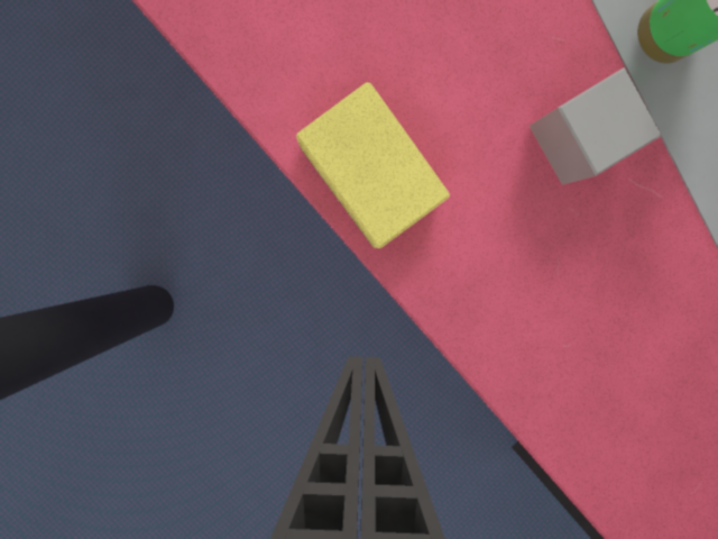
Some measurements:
1. Depth difference? the surface at column 629, row 468 vs. the cube near column 596, row 129.
6.9 centimetres
2. Depth difference? the surface at column 63, row 35 vs. the sponge near column 371, row 166.
66.7 centimetres
3. Depth difference? the surface at column 189, row 346 vs. the surface at column 705, row 466.
64.9 centimetres
4. Depth estimate for the surface at column 239, row 462, please.
107.7 centimetres
5. What's the camera's distance to the surface at column 417, row 335?
108.3 centimetres
6. Is the surface at column 68, row 93 less than 200 centimetres out from the lens?
yes
7. Straight-line distance, the sponge near column 371, row 166 to the cube near column 596, row 129?
15.5 centimetres
8. Say how far the surface at column 68, row 93 is from the surface at column 63, row 35.
11.8 centimetres
